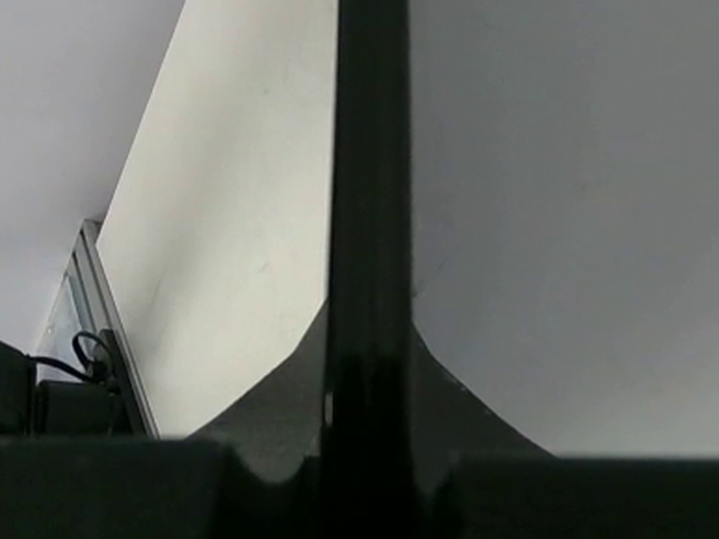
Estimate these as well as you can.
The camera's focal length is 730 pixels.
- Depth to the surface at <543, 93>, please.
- 11.6 inches
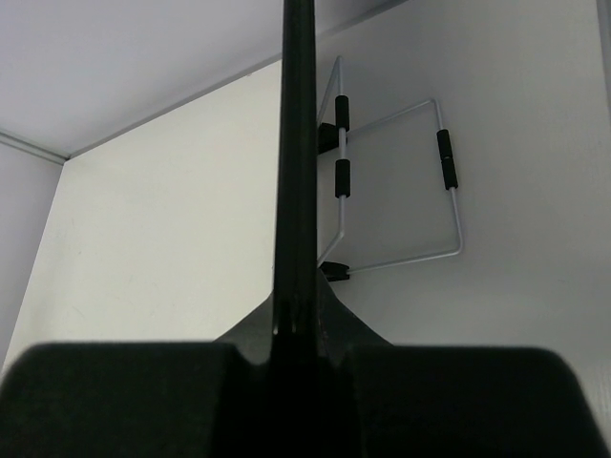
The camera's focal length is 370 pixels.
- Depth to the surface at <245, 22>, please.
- 19.4 inches
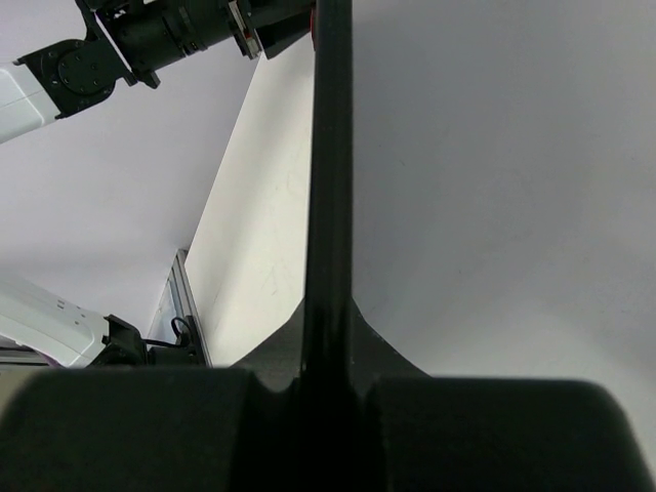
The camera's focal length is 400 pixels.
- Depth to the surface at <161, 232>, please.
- 31.1 inches
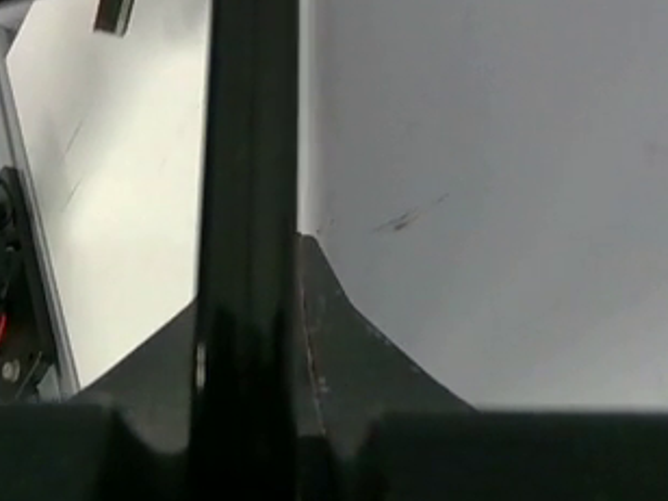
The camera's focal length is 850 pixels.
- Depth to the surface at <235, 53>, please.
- 3.2 inches
